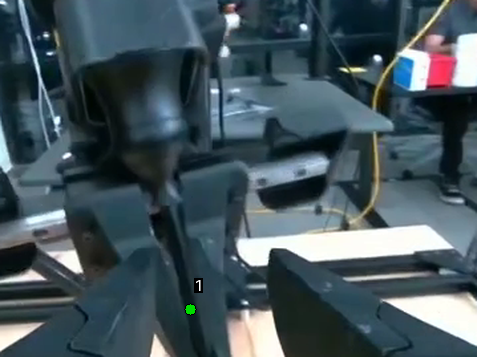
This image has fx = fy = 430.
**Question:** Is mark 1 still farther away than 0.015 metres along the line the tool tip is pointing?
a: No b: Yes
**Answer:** b: Yes

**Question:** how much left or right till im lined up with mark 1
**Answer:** 0.006 metres to the left.

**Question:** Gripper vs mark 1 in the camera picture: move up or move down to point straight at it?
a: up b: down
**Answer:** b: down

